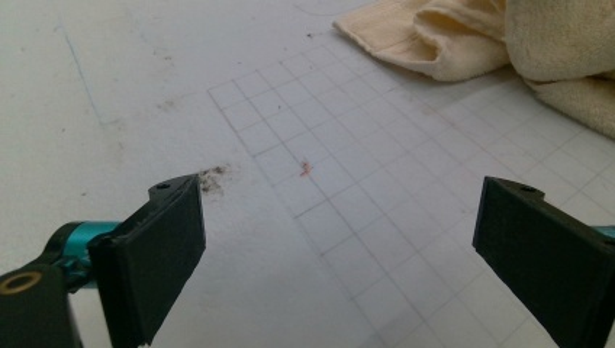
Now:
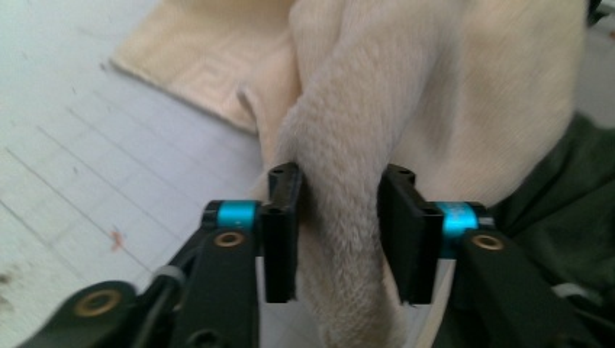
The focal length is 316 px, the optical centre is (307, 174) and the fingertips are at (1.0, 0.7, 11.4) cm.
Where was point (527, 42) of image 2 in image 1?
out of view
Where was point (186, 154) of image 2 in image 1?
[371, 117]
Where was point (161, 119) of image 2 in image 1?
[354, 85]
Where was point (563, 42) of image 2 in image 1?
out of view
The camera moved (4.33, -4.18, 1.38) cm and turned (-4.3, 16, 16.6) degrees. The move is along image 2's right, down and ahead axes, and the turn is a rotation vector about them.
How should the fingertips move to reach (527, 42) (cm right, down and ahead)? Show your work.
Match in image 1: out of view, so can't triangulate
Depth by eye: about 13.0 cm
Right of the camera = (x - centre x) * depth / focal length = (527 - 307) * 13.0 / 316 = 9.1 cm
Down from the camera = (y - centre y) * depth / focal length = (42 - 174) * 13.0 / 316 = -5.4 cm
From the fingertips = (right, down, depth) - fingertips = (9.1, -5.4, 13.0) - (1.0, 0.7, 11.4) = (8.1, -6.1, 1.6) cm
Would the fingertips close on that exact spot? no
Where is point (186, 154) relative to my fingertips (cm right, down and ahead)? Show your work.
Match in image 1: (371, 117)
Lens distortion: small
Without the rotation = (371, 117) rotated by (4.3, -16, -16.6) degrees = (261, 90)
Disparity in x = 261 - 186 = 75 px
Pixels from centre = 261 - 307 = -46 px
Depth = (focal length * move right - pixels from centre * move ahead) / disparity = (316 * 4.33 - (-46) * 1.38) / 75 = (1368.28 - (-63.48)) / 75 = 1431.76 / 75 = 19.1 cm
Right of the camera = (x - centre x) * depth / focal length = (186 - 307) * 19.1 / 316 = -7.3 cm
Down from the camera = (y - centre y) * depth / focal length = (154 - 174) * 19.1 / 316 = -1.2 cm
From the fingertips = (right, down, depth) - fingertips = (-7.3, -1.2, 19.1) - (1.0, 0.7, 11.4) = (-8.3, -1.9, 7.7) cm
Would the fingertips close on that exact spot? no
